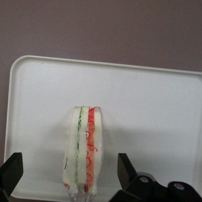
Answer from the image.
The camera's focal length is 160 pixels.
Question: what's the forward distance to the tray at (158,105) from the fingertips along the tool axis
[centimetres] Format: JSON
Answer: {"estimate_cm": 15.1}

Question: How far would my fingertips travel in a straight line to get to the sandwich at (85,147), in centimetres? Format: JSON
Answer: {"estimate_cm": 8.7}

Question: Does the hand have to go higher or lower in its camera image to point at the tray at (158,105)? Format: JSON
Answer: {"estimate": "up"}

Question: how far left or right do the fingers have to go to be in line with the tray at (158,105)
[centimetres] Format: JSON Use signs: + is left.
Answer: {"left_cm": -15.6}

